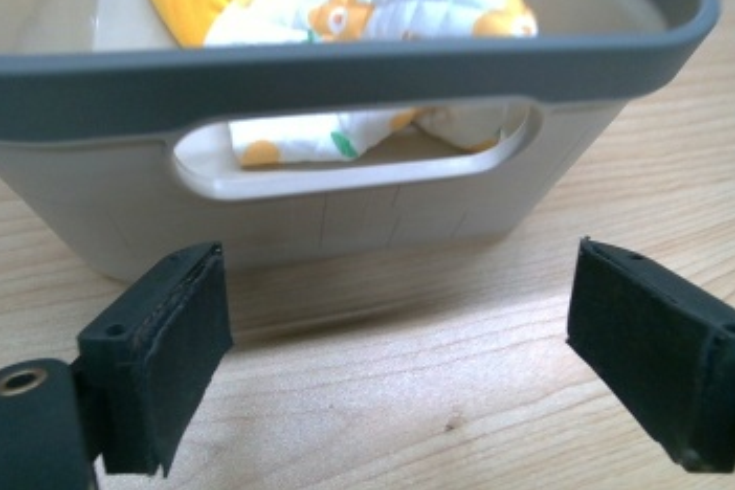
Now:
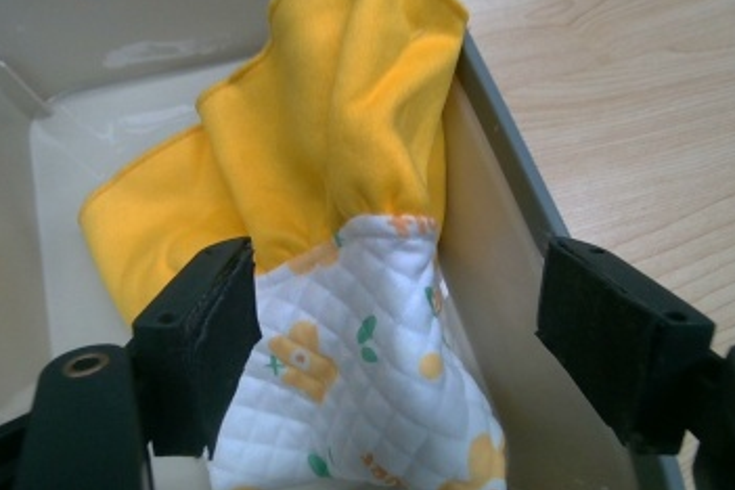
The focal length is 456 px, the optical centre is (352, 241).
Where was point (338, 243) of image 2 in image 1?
out of view
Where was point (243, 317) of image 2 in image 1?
on the gripper
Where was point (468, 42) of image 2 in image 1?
out of view
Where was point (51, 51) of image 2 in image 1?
out of view
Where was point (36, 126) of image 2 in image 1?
out of view
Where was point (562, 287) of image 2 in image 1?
on the gripper
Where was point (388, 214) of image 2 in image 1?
out of view
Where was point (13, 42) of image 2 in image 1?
out of view
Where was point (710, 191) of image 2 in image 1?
[708, 58]
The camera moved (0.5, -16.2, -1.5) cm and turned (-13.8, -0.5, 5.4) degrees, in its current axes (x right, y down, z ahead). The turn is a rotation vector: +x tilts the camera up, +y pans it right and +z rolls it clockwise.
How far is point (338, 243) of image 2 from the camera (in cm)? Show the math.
Same point in image 1: out of view, so can't triangulate
Estimated depth ≈ 14.8 cm
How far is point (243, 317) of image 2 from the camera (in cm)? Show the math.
Same point in image 1: it moves with the camera, so can't triangulate
Estimated depth ≈ 9.2 cm
